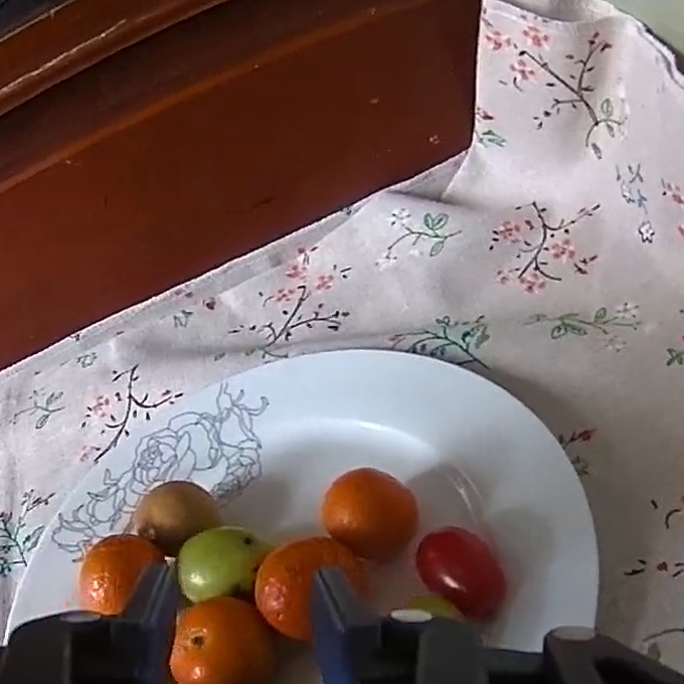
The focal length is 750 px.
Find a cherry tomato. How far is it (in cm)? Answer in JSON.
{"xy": [455, 564], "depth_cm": 20.2}
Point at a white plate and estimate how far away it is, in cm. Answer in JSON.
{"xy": [265, 437], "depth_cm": 29.1}
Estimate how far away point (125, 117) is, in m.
0.314
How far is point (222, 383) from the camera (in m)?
0.310
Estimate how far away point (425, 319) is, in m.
0.305
